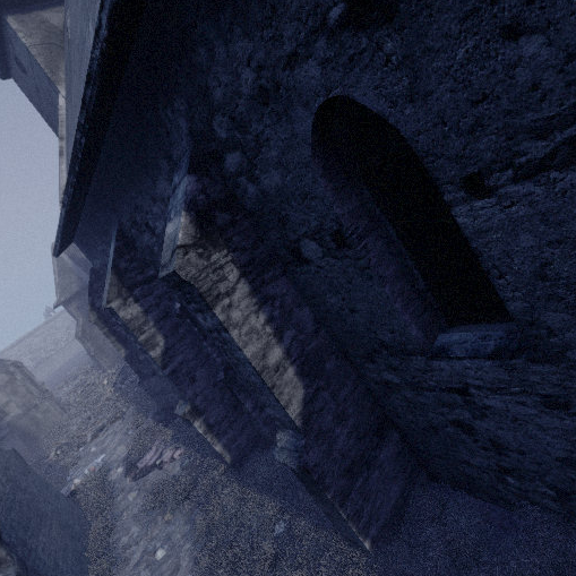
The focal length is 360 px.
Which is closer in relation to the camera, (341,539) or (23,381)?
(341,539)

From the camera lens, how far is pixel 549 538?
4.04 m

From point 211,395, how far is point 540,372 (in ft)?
22.3

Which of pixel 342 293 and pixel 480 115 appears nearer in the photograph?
pixel 480 115

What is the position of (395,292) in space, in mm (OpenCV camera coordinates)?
(1125, 40, 3803)

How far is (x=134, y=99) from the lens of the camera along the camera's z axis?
4440mm

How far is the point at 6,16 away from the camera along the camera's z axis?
10.6 meters

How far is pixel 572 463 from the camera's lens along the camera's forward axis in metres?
3.57

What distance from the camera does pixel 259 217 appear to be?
4.32 m

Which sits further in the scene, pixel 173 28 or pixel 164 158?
pixel 164 158

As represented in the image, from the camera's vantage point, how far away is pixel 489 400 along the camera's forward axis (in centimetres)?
376

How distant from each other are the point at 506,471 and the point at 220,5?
18.4 feet

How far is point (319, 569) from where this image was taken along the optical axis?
5251mm

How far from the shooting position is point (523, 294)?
2777 millimetres

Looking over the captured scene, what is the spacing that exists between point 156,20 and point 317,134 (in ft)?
6.42

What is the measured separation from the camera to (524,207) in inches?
93.6

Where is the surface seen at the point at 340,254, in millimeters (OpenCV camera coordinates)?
(547, -365, 3811)

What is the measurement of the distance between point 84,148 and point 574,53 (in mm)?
5617

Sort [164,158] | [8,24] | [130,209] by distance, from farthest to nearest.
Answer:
[8,24], [130,209], [164,158]

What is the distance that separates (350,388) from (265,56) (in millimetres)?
4113

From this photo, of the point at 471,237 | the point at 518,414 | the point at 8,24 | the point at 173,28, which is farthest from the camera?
the point at 8,24

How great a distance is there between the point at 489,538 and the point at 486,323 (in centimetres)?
308

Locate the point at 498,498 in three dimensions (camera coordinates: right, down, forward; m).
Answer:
(2.74, 2.73, 4.82)
